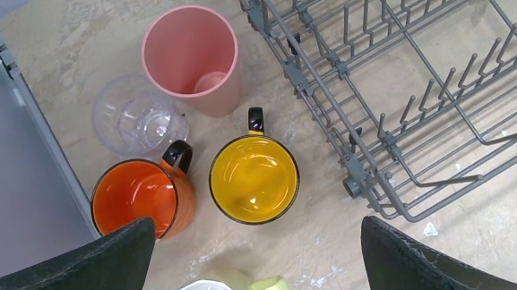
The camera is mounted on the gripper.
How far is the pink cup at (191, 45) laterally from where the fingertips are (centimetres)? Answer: Probably 7.9 cm to the left.
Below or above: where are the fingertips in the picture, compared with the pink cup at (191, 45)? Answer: In the picture, the fingertips are below the pink cup at (191, 45).
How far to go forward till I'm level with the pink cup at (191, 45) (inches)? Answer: Looks like 10.2 in.
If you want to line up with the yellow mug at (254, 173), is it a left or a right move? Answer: Going by the photo, left.
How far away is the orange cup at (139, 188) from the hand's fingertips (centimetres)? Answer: roughly 30.6 cm
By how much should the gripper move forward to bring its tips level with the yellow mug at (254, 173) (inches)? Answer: About 7.7 in, forward only.
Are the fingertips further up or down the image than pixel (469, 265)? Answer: In the image, the fingertips appear further up.
